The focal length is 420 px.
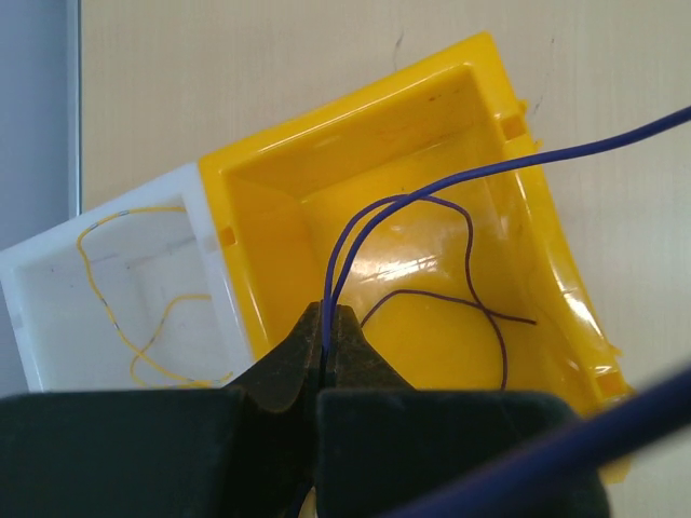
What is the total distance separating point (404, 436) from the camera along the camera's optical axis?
1.27 inches

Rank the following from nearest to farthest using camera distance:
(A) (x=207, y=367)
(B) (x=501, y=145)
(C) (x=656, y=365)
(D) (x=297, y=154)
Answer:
(B) (x=501, y=145) → (D) (x=297, y=154) → (C) (x=656, y=365) → (A) (x=207, y=367)

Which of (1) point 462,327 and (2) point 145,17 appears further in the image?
(2) point 145,17

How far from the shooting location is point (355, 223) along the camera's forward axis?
0.227m

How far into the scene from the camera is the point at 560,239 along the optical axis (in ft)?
0.444

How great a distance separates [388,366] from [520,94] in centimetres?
17.5

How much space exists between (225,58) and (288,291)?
15.8cm

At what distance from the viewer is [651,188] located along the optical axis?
192 mm

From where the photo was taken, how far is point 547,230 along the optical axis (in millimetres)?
136

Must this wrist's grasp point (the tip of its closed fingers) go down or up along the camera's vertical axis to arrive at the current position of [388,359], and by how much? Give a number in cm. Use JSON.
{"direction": "down", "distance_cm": 3.4}

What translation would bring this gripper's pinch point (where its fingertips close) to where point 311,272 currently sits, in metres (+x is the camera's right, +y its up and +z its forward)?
(-0.014, 0.012, 0.072)

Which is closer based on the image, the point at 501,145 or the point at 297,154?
the point at 501,145

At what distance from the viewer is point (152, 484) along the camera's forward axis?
30mm

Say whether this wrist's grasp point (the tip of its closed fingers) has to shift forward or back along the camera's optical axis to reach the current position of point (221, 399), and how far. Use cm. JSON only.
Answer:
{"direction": "back", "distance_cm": 11.4}

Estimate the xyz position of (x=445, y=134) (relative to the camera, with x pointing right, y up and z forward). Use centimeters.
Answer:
(4.6, 6.2, 20.0)

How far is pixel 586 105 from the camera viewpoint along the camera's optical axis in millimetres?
199

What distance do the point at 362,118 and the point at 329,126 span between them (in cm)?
1.2

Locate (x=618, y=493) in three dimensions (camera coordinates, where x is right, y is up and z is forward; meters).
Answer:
(0.128, -0.109, 0.198)

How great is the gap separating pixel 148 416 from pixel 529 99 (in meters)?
0.222

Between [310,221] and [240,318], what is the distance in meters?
0.086

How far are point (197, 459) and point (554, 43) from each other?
0.777ft

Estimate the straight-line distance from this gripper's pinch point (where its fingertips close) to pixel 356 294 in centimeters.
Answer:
8.0

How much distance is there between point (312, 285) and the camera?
21.8cm

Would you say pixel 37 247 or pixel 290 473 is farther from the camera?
pixel 37 247

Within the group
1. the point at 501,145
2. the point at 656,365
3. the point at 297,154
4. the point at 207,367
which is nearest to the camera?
the point at 501,145

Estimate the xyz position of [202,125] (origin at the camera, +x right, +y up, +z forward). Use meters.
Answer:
(-0.090, 0.086, 0.258)

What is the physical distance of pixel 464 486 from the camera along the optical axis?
0.099 feet
